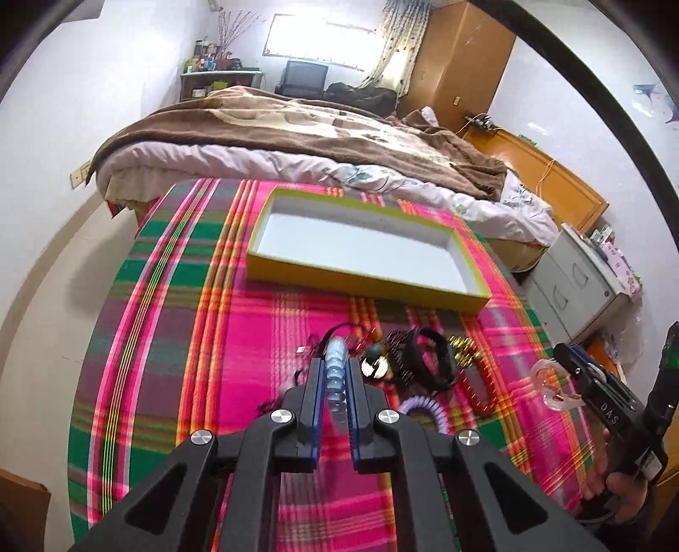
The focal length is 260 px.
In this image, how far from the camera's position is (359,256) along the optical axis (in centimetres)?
31.0

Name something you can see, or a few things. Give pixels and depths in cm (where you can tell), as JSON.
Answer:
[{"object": "pale blue spiral hair tie", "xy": [335, 369]}, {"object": "purple spiral tie", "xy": [424, 405]}, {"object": "red bead string", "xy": [477, 390]}, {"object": "black bracelet", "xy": [429, 361]}, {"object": "empty yellow box", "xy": [364, 284], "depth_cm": 25.1}]

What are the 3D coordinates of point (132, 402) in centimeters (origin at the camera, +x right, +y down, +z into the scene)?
(-15.2, 7.8, 13.8)

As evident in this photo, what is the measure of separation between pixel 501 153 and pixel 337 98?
4.971 feet

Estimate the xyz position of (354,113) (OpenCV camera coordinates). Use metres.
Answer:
(0.135, -1.393, 1.618)

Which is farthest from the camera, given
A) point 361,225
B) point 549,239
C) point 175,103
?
point 175,103

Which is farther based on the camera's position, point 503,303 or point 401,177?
point 401,177

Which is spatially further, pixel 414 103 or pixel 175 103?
pixel 414 103

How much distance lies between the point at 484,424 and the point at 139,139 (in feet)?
3.004

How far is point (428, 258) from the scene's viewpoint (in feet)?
1.153

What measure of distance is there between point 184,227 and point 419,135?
1.776 meters

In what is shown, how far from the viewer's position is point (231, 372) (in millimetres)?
182

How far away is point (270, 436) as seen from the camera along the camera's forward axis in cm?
6.4

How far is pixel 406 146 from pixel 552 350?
1211 millimetres

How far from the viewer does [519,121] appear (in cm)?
129.1

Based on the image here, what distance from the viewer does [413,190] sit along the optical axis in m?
0.695

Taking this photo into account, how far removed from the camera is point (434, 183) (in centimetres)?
82.1

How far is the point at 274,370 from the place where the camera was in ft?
0.637
